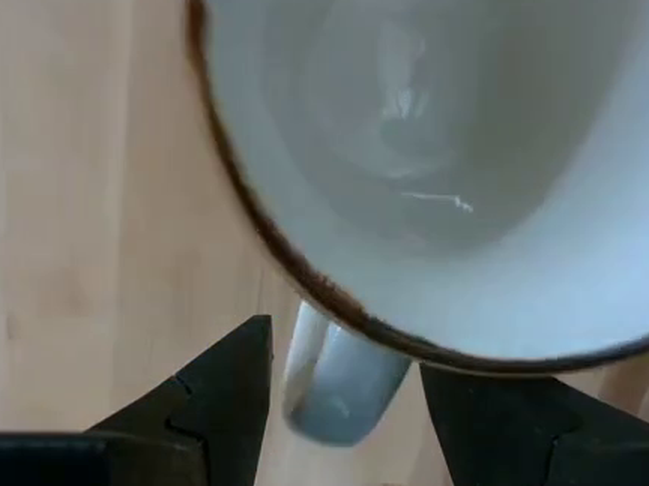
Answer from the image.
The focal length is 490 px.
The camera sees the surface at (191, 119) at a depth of 17.4 centimetres.
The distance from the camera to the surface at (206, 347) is 19.7 centimetres.
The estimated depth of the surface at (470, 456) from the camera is 8.2 centimetres.
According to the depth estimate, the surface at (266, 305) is 19.3 centimetres from the camera.
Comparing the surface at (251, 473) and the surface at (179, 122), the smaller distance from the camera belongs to the surface at (251, 473).
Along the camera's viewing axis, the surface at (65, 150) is 17.6 centimetres out.
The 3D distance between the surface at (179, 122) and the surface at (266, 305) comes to 7.7 centimetres.
